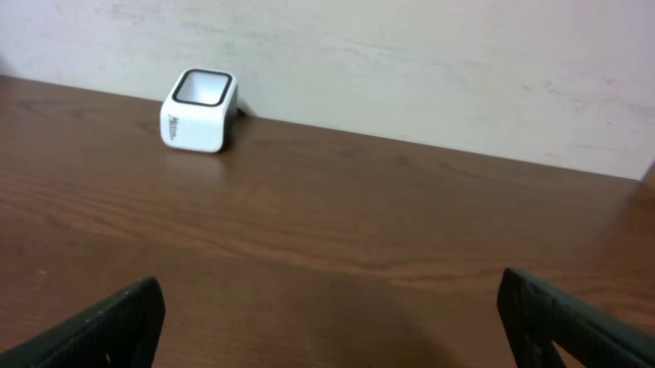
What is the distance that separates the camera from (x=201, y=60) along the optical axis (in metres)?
0.57

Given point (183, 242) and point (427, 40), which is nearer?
point (183, 242)

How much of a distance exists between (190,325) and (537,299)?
248mm

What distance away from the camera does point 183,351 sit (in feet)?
0.78

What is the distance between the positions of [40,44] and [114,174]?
37.9cm

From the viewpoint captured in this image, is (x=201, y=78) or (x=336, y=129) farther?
(x=336, y=129)

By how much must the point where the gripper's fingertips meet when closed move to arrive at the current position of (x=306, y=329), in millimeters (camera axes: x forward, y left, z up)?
(171, 14, -83)

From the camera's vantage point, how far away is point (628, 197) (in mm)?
550

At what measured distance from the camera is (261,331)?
0.850 feet

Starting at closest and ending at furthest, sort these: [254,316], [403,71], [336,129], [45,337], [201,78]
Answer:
[45,337], [254,316], [201,78], [403,71], [336,129]

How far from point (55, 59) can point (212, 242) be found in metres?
0.54

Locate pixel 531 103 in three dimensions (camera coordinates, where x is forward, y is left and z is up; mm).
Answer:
(561, -353, 134)

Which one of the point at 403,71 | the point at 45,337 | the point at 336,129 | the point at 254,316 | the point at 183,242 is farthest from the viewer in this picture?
the point at 336,129

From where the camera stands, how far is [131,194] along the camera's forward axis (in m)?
0.38

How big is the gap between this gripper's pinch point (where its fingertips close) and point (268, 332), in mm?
189

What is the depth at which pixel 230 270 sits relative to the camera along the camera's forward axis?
0.31 m

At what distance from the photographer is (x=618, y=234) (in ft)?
1.47

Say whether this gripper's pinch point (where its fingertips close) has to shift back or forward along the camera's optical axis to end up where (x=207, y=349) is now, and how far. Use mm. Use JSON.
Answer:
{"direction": "forward", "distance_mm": 147}

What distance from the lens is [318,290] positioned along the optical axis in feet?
0.98

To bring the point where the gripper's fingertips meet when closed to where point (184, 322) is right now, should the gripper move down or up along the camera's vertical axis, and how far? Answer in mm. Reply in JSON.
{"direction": "down", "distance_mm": 74}

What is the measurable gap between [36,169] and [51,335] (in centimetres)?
44.9

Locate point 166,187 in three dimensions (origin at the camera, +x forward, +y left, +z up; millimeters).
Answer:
(398, 190, -6)

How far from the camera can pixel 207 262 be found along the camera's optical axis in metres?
0.31

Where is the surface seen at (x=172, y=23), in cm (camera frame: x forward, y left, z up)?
(54.4, 25.1, 26.4)

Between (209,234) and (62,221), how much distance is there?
14.5cm

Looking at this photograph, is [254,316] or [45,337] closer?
[45,337]
